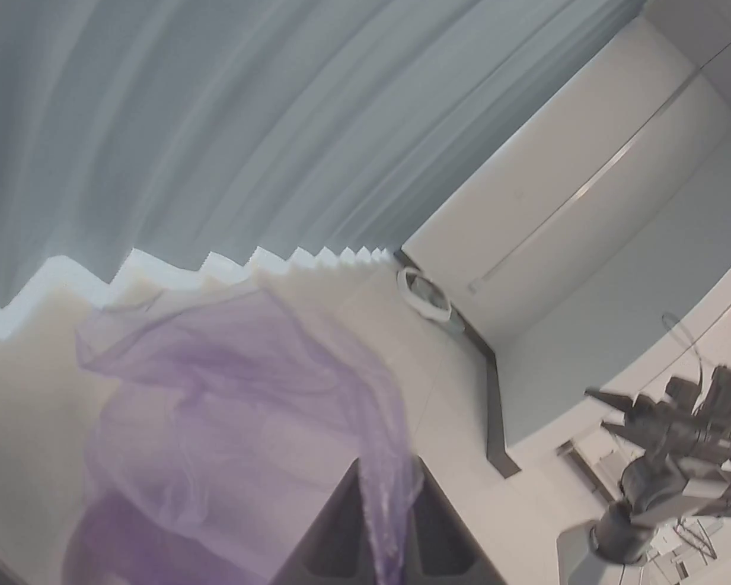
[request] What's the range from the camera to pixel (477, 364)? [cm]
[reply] About 185.6 centimeters.
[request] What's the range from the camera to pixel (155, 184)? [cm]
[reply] About 43.9 centimeters.
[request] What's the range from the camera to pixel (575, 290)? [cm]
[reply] About 184.0 centimeters.
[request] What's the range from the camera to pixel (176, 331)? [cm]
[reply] About 59.0 centimeters.
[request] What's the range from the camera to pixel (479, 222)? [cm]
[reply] About 200.3 centimeters.
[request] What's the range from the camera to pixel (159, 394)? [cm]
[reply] About 46.1 centimeters.
